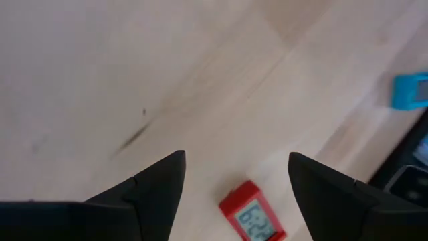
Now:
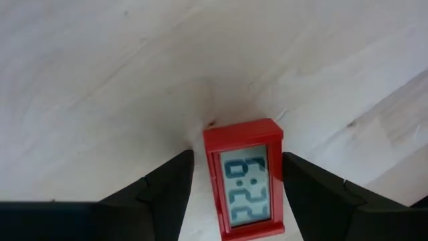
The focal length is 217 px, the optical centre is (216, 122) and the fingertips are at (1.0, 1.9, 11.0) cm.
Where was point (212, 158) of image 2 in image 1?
[231, 220]
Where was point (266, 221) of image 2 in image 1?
[274, 234]
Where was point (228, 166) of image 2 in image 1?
[241, 218]
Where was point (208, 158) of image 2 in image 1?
[230, 221]
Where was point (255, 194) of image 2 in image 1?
[262, 223]
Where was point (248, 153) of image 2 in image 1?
[248, 206]
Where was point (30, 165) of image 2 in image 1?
out of view
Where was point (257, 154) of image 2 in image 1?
[253, 204]
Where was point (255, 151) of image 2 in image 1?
[251, 203]
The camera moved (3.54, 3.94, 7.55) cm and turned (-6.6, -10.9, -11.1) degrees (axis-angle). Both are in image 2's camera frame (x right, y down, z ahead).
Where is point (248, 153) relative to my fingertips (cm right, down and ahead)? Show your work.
Same point in image 1: (248, 206)
Lens distortion: small
With the camera's turn undone = (248, 206) rotated by (6.6, 10.9, 11.1) degrees = (275, 190)
Disparity in y = 190 - 153 = 37 px
Pixels from centre = 190 - 122 = 68 px
Depth = (focal length × move down - pixels from centre × move ahead) / disparity = (217 × 3.94 - 68 × 7.55) / 37 = (854.98 - 513.4) / 37 = 341.58 / 37 = 9.2 cm
Right of the camera = (x - centre x) × depth / focal length = (248 - 216) × 9.2 / 217 = 1.4 cm
Down from the camera = (y - centre y) × depth / focal length = (153 - 122) × 9.2 / 217 = 1.3 cm
From the fingertips = (right, down, depth) - fingertips = (1.4, 1.3, 9.2) - (1.0, 1.9, 11.0) = (0.4, -0.6, -1.8) cm
Between the fingers? maybe
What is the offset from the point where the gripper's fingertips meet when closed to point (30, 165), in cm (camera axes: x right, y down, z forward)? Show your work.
Same point in image 1: out of view, so can't triangulate
Depth by eye ≈ 9.7 cm
Right of the camera = (x - centre x) × depth / focal length = (30 - 216) × 9.7 / 217 = -8.3 cm
Down from the camera = (y - centre y) × depth / focal length = (165 - 122) × 9.7 / 217 = 1.9 cm
From the fingertips = (right, down, depth) - fingertips = (-8.3, 1.9, 9.7) - (1.0, 1.9, 11.0) = (-9.3, 0.0, -1.3) cm
Between the fingers? no
